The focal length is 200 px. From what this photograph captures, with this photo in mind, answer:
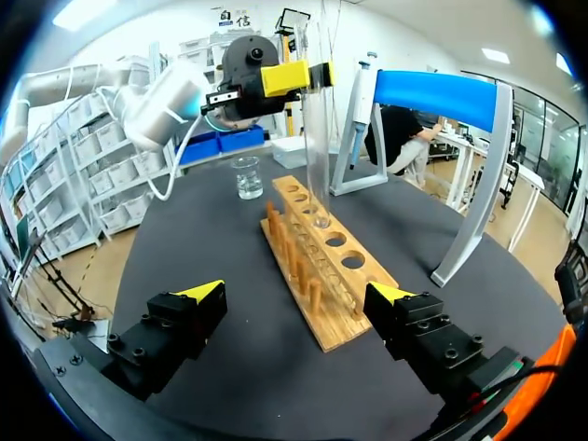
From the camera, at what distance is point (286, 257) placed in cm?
25.8

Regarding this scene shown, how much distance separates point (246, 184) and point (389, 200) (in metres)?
0.314

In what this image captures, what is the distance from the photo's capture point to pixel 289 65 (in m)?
0.110

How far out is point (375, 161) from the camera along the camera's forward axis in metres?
1.503

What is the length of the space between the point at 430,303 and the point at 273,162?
617mm

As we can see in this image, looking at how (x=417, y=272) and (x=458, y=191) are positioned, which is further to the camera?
(x=458, y=191)

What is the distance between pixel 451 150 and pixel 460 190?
2056 mm

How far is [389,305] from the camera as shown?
7.7cm

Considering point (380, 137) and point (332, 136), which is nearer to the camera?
point (380, 137)

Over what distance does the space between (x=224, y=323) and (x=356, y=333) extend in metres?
0.152

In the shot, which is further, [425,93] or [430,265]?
[430,265]

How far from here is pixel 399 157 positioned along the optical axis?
1374mm

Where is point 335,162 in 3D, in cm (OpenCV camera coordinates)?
(12.7, -17.9, 58.4)

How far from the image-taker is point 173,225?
383 millimetres

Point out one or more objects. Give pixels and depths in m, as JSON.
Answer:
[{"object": "pipette", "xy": [362, 91], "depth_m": 0.266}]

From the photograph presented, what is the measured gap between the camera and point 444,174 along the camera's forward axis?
7.275ft

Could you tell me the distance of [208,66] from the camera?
118.4cm

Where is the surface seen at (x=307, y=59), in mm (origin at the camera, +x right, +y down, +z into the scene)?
(10, -117, 108)
